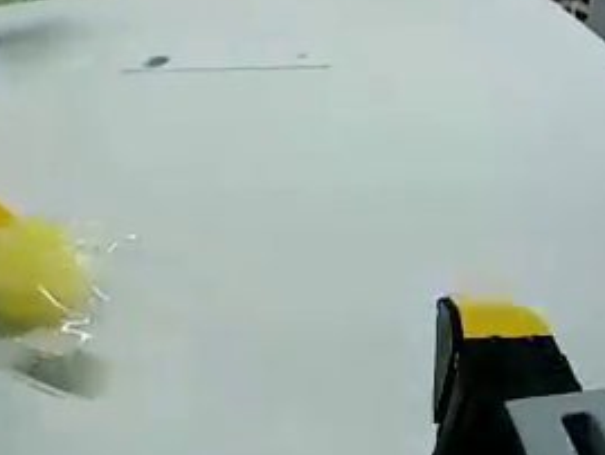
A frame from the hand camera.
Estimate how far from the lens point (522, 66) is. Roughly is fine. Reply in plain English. Depth: 21 in.
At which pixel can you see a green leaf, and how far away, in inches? I don't see the green leaf anywhere in the frame.
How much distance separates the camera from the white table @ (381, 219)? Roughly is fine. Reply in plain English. It's 14 in away.
